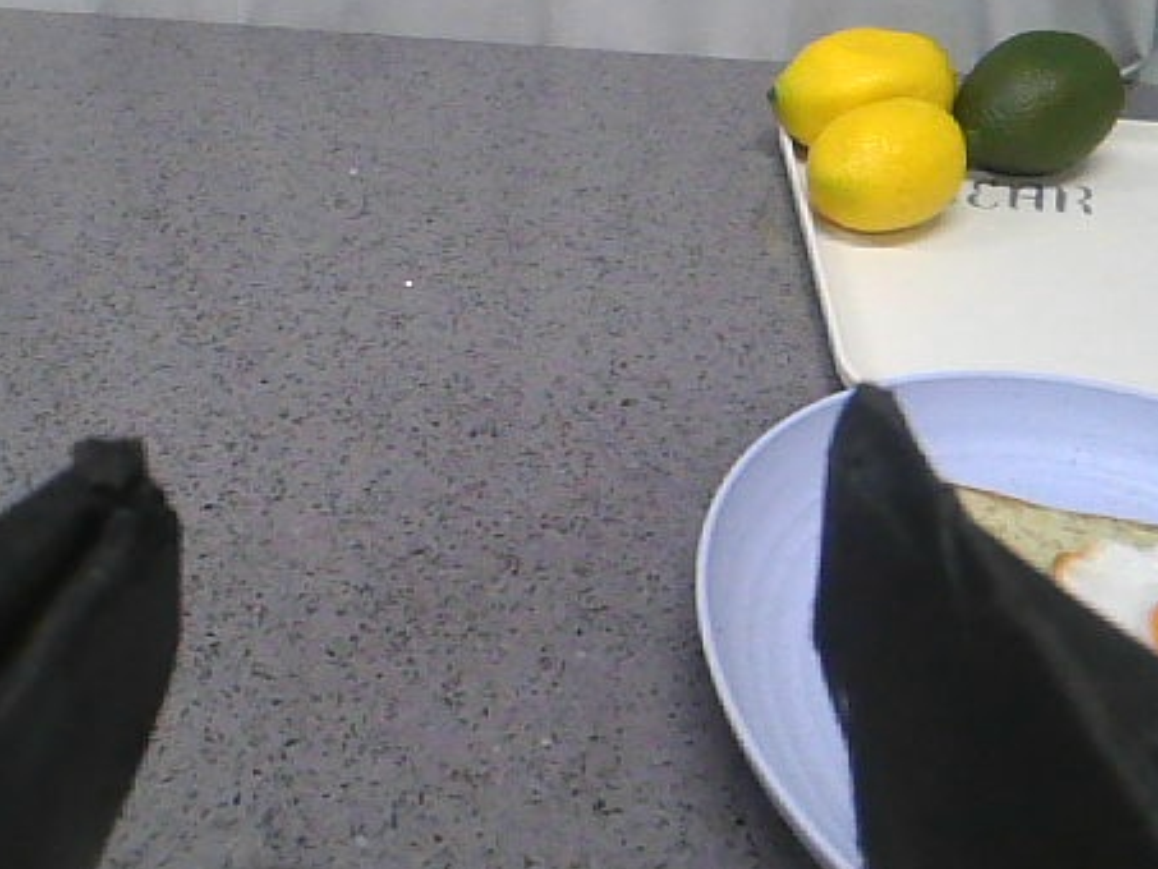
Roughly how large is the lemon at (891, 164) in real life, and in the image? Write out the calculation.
True size ≈ 6.4 cm
Opposite edges: (809, 164), (965, 164)
Apparent size = 965 - 809 = 156 px
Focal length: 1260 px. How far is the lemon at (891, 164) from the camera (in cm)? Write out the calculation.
Depth = focal length × true size / apparent size = 1260 × 6.4 / 156 = 51.7 cm
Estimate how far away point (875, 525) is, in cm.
9.8
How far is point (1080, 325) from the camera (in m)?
0.491
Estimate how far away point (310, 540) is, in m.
0.377
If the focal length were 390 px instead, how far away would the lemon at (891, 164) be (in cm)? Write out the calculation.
Depth = focal length × true size / apparent size = 390 × 6.4 / 156 = 16.0 cm
